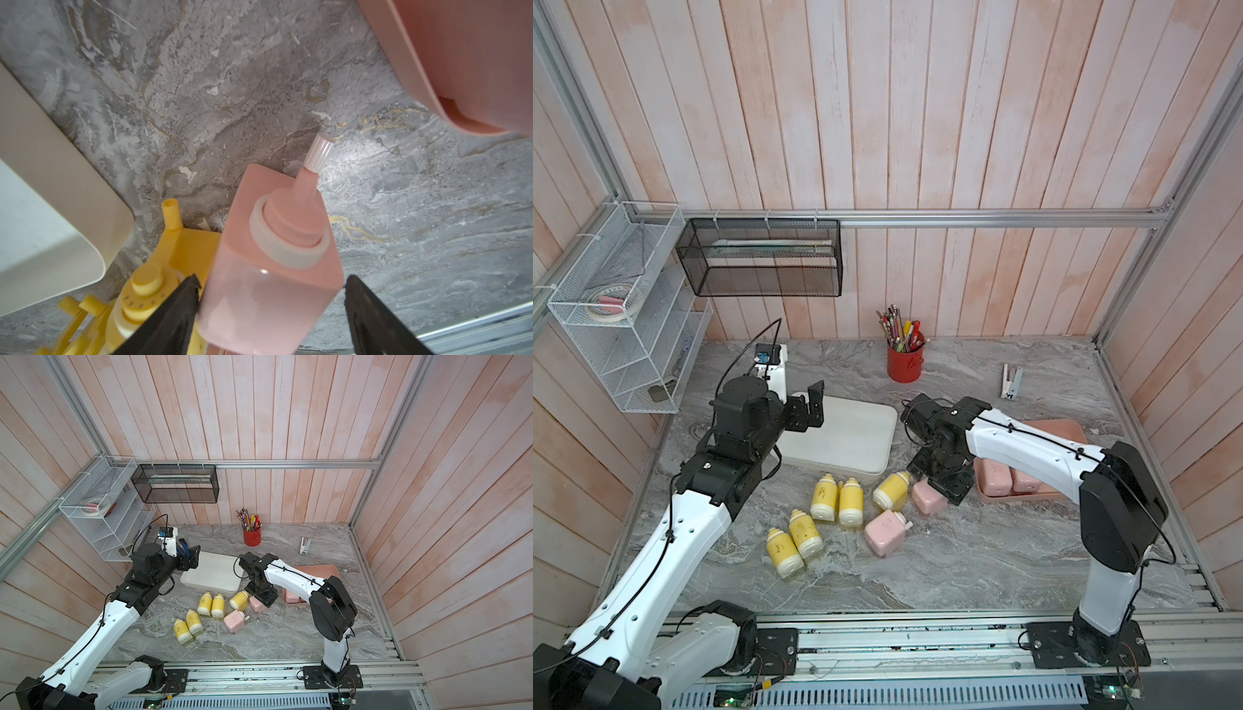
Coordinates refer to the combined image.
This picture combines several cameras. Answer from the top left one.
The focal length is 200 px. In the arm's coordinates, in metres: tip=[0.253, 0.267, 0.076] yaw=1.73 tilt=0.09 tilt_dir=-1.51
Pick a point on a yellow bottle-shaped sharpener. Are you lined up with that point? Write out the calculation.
Yellow bottle-shaped sharpener: pixel (145, 288)
Going straight down, the gripper lands at: (282, 204)
Offset right in the picture ≈ -0.064 m
Offset up in the picture ≈ -0.004 m
Picture right, in the arm's axes = (cos(yaw), sin(yaw)) = (cos(1.73), sin(1.73)) = (-0.159, 0.987)
Picture up, in the arm's axes = (-sin(yaw), cos(yaw)) = (-0.987, -0.159)
Move = offset right × picture right + offset up × picture up = -0.064 × (-0.159, 0.987) + (-0.004) × (-0.987, -0.159) = (0.014, -0.063) m
Target = tip + move = (0.253, 0.267) + (0.014, -0.063) = (0.267, 0.204) m
Length of the move = √(0.014² + (-0.063)²) = 0.065 m
Lined up (within 0.02 m)? 0.065 ≥ 0.02, so no
